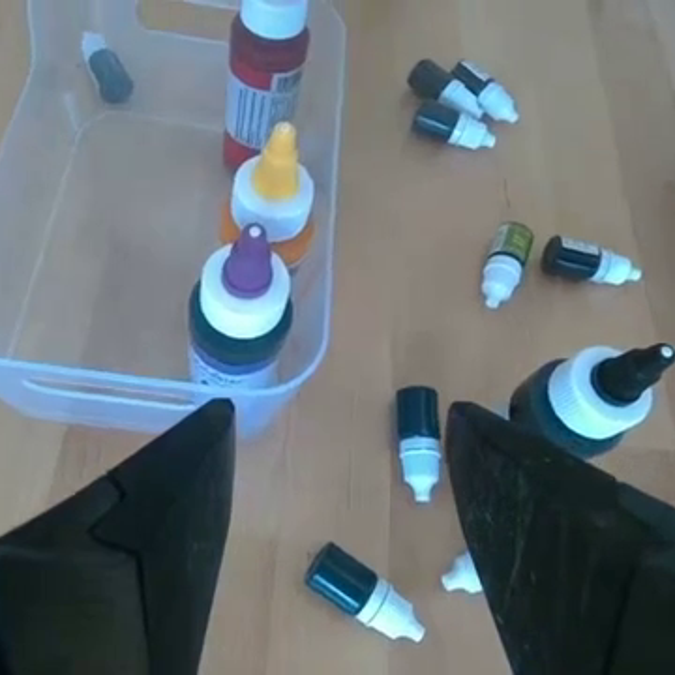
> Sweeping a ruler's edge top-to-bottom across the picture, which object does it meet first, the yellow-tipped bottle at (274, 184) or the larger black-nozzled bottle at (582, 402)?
the yellow-tipped bottle
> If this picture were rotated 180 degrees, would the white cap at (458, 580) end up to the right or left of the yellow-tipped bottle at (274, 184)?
left
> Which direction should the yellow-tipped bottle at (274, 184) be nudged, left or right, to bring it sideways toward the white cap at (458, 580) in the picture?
right
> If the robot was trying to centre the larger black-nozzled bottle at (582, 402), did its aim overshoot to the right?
no
